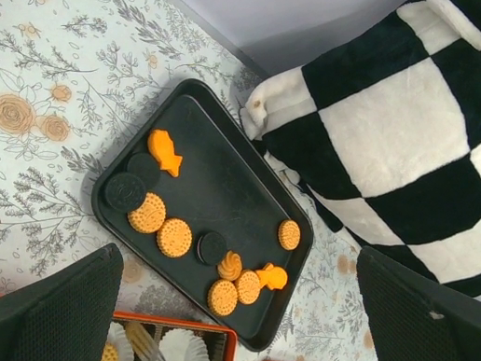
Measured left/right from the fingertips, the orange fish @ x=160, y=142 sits 10 cm left.
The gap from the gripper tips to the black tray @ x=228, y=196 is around 43 cm.
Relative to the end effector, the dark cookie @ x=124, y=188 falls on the left.
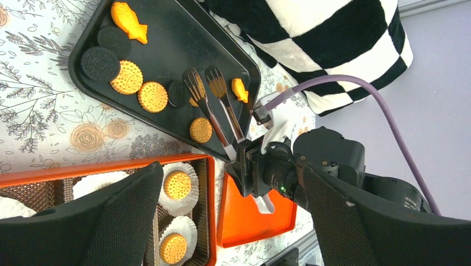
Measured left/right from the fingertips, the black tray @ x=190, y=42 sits 8 cm left.
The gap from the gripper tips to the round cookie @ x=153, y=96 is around 27 cm.
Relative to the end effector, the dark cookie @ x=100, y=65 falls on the left.
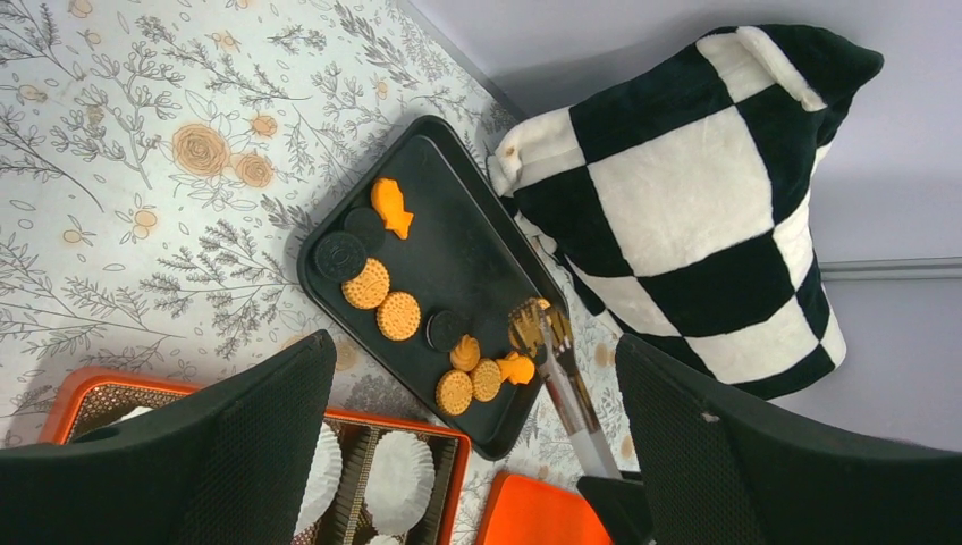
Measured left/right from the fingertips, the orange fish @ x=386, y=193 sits 9 cm left.
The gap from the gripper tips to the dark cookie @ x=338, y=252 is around 30 cm.
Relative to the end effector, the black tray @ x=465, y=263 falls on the left.
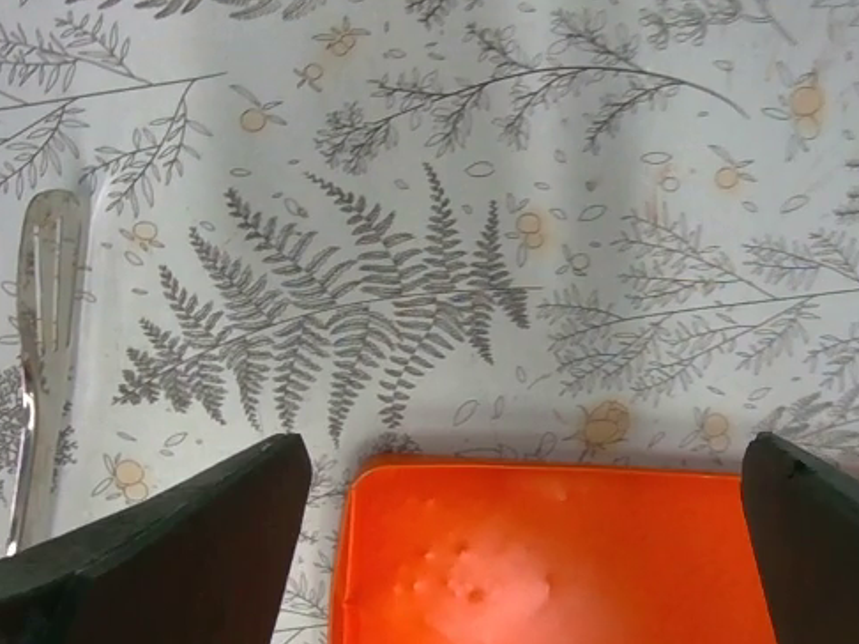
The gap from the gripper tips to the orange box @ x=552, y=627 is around 19 cm.
